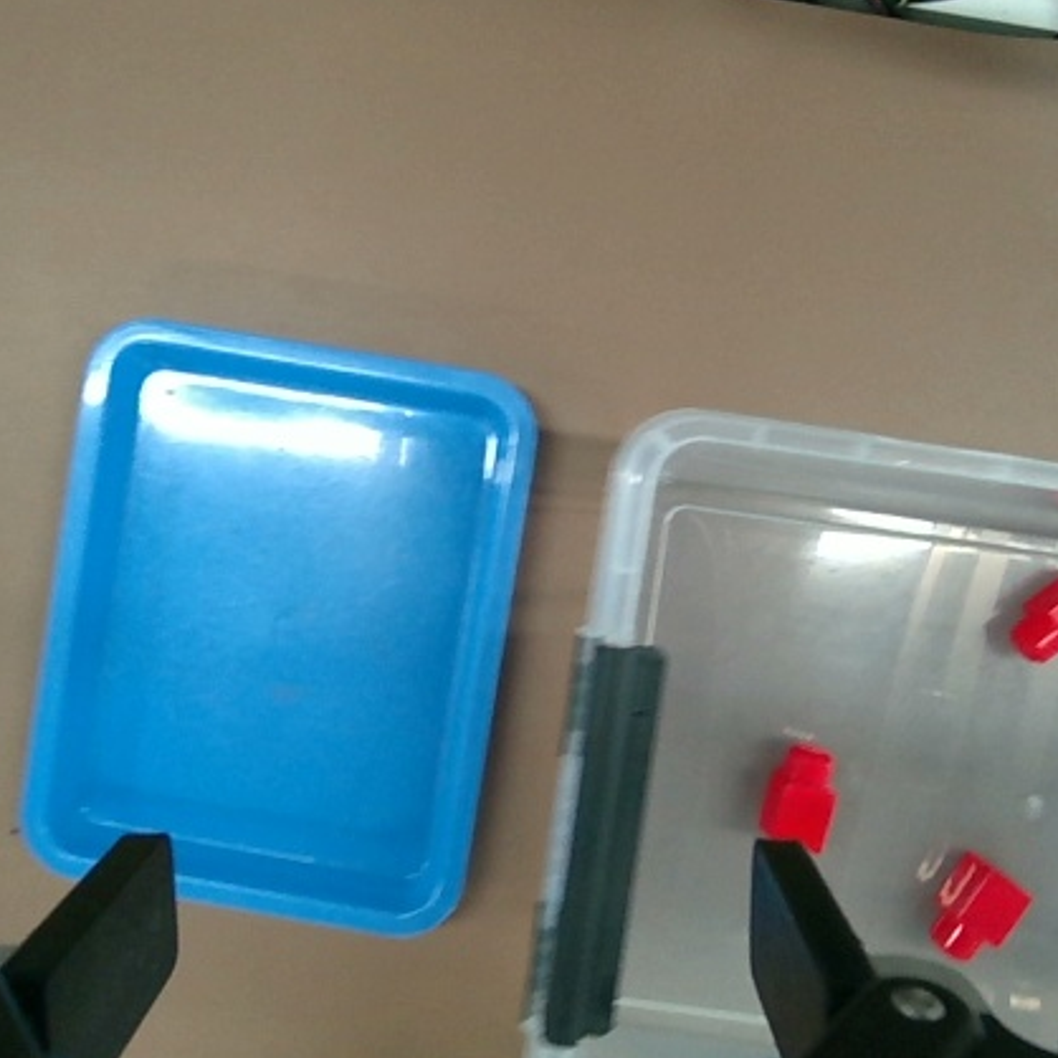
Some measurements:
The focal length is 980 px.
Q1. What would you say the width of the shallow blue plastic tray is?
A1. Just about 263 mm.

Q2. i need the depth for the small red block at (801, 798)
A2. Somewhere near 554 mm.

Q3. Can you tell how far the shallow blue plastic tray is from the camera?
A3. Looks like 591 mm.

